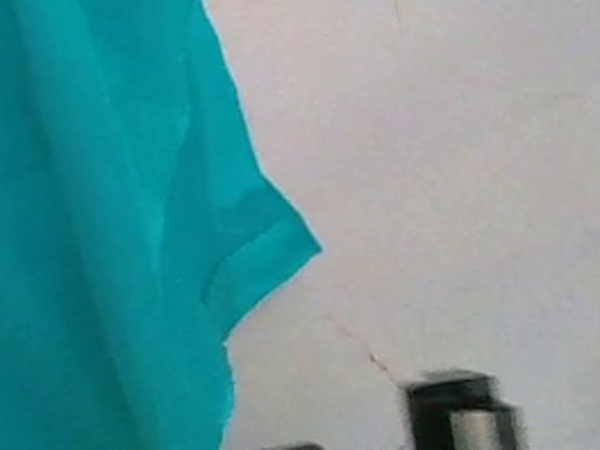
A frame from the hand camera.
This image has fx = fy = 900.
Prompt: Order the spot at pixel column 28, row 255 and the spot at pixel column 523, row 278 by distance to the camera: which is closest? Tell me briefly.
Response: Should be the spot at pixel column 28, row 255.

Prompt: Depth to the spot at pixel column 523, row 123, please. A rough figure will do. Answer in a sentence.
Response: It's roughly 42 cm from the lens.

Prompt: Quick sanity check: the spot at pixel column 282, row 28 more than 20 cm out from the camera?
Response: yes

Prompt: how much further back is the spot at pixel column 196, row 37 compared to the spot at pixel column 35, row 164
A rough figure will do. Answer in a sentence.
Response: My estimate is 8 cm.

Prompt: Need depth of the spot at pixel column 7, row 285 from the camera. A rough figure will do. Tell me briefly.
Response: About 24 cm from the camera.

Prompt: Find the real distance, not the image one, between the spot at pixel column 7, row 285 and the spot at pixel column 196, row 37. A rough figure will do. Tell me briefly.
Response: About 13 cm, straight-line.

